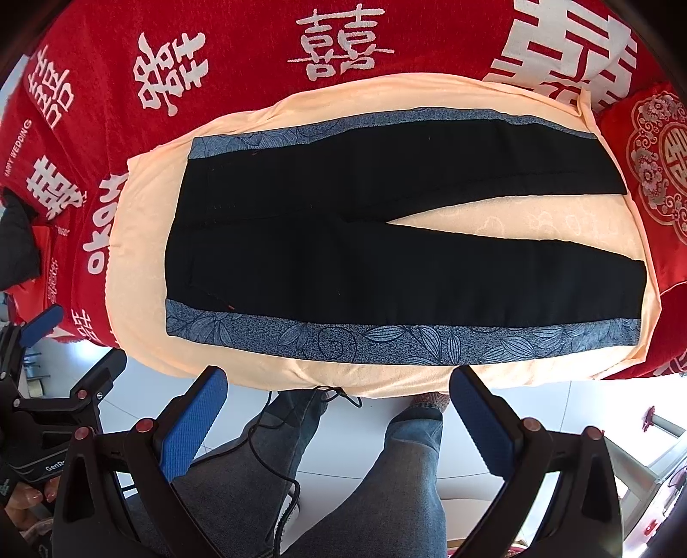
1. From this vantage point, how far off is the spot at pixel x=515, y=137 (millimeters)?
Approximately 286 mm.
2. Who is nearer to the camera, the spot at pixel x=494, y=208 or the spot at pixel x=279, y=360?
The spot at pixel x=494, y=208.
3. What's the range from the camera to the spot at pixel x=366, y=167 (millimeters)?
Approximately 334 mm.
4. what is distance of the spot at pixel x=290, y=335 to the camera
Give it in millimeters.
Approximately 344 mm.
